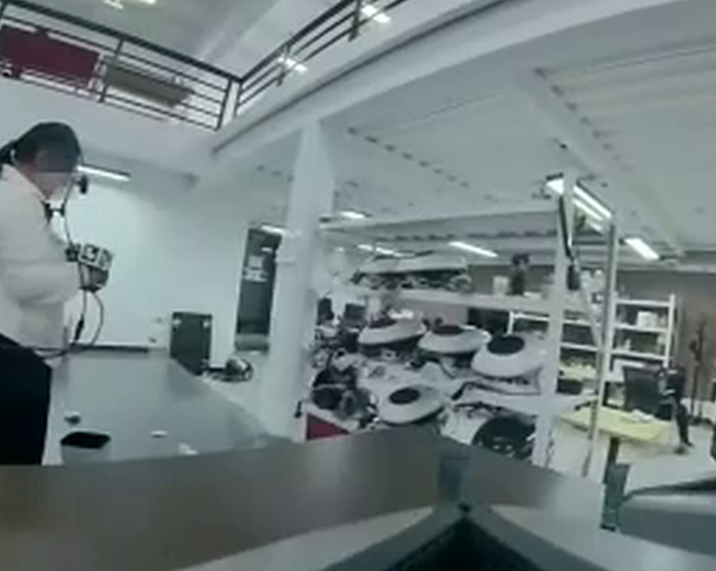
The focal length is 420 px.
- Depth to pixel column 213, row 408, please. In metres, please. Leave out the unit.
= 3.66
- Of pixel column 430, row 65 and pixel column 204, row 396, which has the smaller depth?
= pixel column 430, row 65
- So how far away from us is pixel column 355, row 98 in this picture? In metres, please. Leave out the unit.
= 2.67
- Which lies at a shorter distance from the camera: pixel column 447, row 229 or pixel column 458, row 472?
= pixel column 458, row 472
- How far into the scene is pixel column 126, row 137, counting from the camera? In metres, please. Leave out the unit.
= 4.36
- Not the pixel distance, the real one: how far is pixel column 126, row 137 from pixel column 430, row 65? In metres, please. Leave out the unit.
= 3.64
